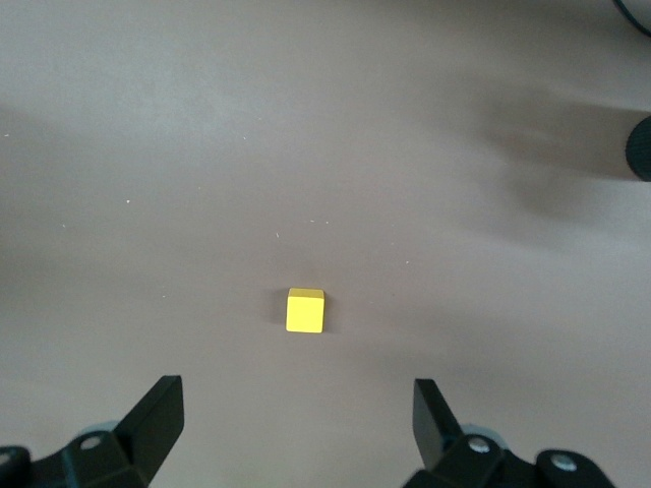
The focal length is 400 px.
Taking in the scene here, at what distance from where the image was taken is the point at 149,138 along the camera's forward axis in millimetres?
547

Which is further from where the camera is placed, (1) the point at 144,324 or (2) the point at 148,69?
(1) the point at 144,324

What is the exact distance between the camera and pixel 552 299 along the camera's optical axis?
1.911 ft

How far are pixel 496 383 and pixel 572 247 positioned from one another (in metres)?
0.234

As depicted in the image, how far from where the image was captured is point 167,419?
135 millimetres

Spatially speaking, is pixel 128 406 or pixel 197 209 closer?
pixel 197 209

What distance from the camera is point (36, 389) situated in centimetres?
60.7

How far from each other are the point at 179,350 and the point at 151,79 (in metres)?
0.392

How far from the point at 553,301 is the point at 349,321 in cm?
30.7

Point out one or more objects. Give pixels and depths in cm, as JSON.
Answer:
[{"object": "block", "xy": [305, 312], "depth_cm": 54.2}]

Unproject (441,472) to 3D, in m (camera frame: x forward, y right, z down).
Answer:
(0.094, 0.027, 0.055)

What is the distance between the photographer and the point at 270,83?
535 millimetres

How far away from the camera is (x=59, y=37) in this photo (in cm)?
52.6

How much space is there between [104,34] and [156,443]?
58.4cm

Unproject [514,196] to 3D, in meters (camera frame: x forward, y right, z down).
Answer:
(0.559, 0.265, -0.070)

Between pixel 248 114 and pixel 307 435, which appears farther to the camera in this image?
pixel 307 435

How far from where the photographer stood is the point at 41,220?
1.854 ft

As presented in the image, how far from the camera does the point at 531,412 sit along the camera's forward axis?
611 mm
